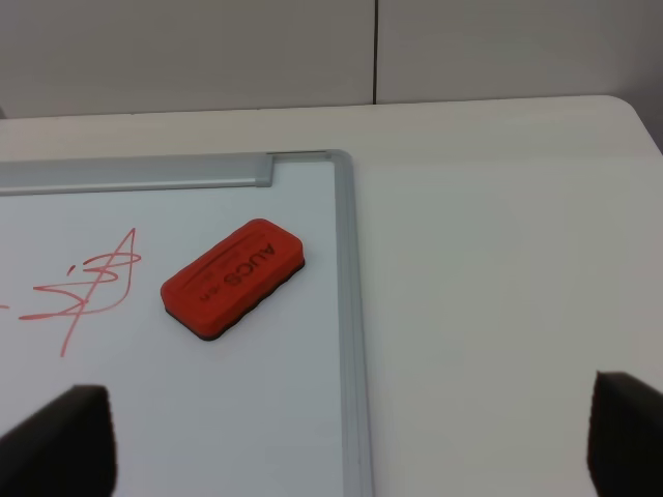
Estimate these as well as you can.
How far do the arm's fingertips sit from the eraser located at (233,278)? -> 0.332 m
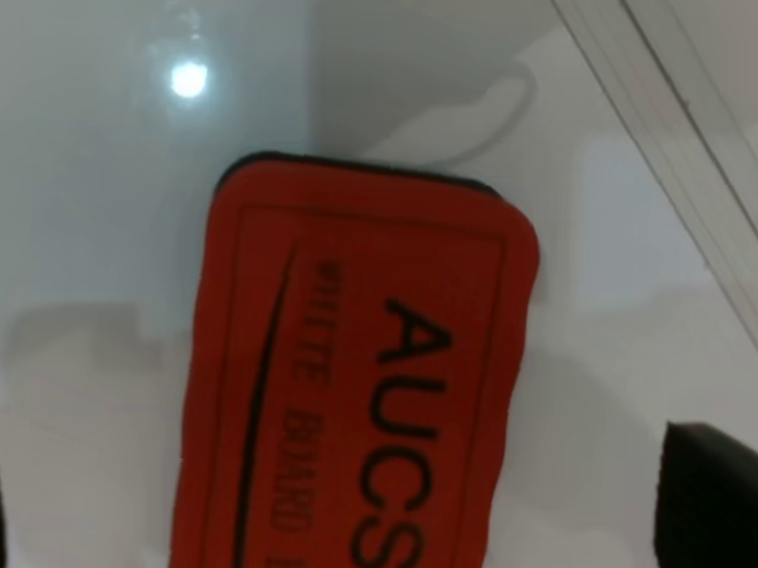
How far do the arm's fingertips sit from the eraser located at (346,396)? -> 0.039 m
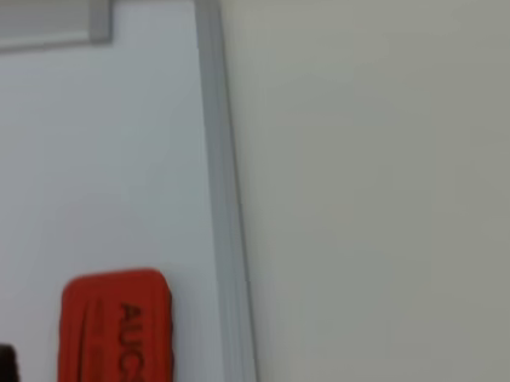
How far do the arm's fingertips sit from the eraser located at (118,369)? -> 0.261 m
